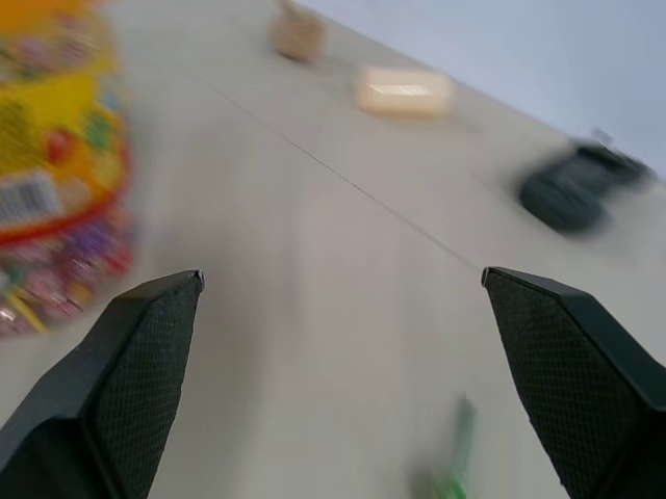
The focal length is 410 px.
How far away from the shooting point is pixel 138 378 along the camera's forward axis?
0.217ft

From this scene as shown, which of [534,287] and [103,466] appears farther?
[534,287]

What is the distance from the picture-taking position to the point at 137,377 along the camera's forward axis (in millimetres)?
66

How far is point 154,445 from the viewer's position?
0.233 feet

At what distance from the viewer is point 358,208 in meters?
0.36

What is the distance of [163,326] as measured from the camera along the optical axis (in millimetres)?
77

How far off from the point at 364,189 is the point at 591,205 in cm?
21.3

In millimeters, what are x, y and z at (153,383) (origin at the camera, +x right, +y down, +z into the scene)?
(-30, 24, 71)

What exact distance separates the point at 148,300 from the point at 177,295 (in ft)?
0.04

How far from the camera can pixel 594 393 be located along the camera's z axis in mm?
63

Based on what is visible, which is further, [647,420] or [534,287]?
[534,287]

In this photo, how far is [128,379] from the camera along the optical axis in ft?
0.21

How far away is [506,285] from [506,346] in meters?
0.01

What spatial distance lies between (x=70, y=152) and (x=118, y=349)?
5.66 inches

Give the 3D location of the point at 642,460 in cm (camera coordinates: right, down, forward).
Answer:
(4.4, 3.0, 5.7)

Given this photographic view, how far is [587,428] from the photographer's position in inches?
2.55

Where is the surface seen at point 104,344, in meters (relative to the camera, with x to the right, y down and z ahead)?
(-0.035, 0.015, 0.064)

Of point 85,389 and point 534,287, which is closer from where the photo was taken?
point 85,389

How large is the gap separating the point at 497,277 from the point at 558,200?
344 mm

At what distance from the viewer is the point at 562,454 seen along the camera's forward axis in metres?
0.07
